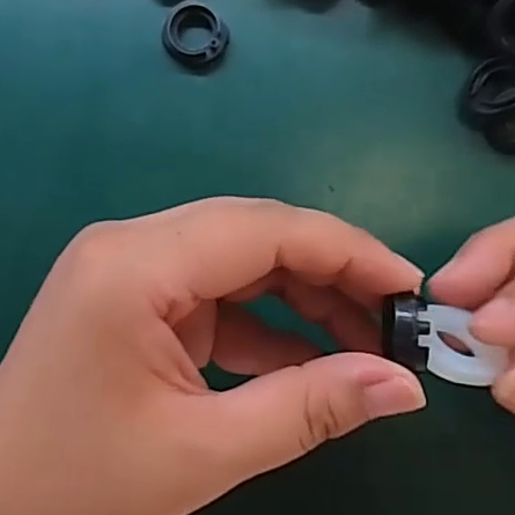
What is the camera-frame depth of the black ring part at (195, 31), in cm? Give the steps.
Opposite edges: (194, 1), (194, 70)
True span parallel to the image plane ≈ 2.8 cm
Span in the image = 70 - 1 = 69 px
Focal length ≈ 650 px
Depth = focal length · true span / span in the image = 650 · 2.8 / 69 = 26.4 cm
